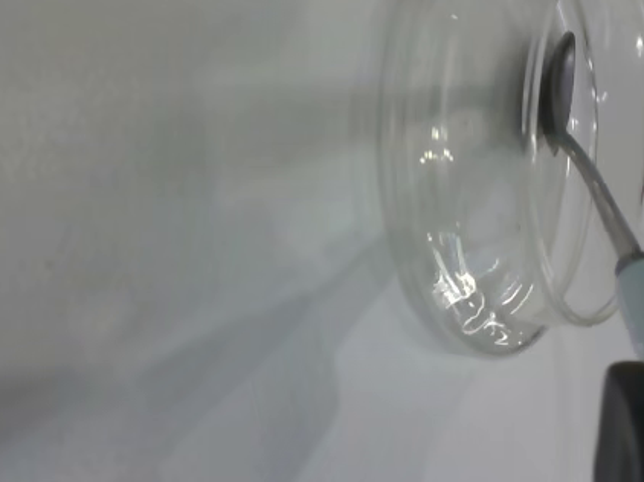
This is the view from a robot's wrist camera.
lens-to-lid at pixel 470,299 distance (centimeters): 19.8
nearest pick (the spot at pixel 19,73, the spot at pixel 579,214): spot at pixel 19,73
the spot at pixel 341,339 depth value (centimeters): 15.9
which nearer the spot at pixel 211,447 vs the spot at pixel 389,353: spot at pixel 211,447
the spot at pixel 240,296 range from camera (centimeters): 13.6
